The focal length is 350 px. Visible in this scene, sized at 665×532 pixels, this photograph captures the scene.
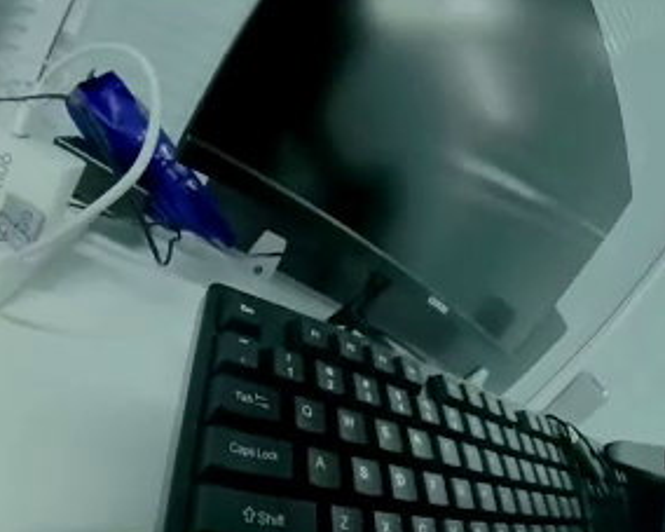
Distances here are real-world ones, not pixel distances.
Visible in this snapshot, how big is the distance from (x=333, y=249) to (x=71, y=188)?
0.608 ft

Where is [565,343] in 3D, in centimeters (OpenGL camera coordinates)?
(60.7, -16.4, -85.7)

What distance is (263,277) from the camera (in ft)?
1.441

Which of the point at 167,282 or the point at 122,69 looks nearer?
the point at 167,282

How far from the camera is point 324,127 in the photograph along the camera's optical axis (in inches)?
9.41

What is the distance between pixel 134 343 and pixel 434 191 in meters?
0.262

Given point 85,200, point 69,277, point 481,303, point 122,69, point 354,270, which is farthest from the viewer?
point 354,270

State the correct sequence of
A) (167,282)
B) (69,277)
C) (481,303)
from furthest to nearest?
(481,303)
(167,282)
(69,277)

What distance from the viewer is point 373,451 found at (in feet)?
0.333

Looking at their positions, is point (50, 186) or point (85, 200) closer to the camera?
point (50, 186)

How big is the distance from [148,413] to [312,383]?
0.108 metres

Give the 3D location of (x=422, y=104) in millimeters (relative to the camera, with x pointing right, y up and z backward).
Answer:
(67, 119, -267)

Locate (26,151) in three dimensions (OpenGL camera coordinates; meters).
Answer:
(-0.138, 0.065, -0.134)

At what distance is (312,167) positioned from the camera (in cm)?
24.6

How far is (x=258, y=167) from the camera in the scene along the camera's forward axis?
0.226 m

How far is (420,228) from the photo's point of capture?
322 mm

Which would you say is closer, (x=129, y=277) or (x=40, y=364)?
(x=40, y=364)

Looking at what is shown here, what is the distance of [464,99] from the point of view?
285mm

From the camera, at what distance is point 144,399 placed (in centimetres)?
16.0

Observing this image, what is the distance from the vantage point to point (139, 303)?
9.17 inches

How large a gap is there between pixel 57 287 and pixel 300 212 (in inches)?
6.77

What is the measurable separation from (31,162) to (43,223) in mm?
31

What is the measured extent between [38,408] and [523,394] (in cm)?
101.0
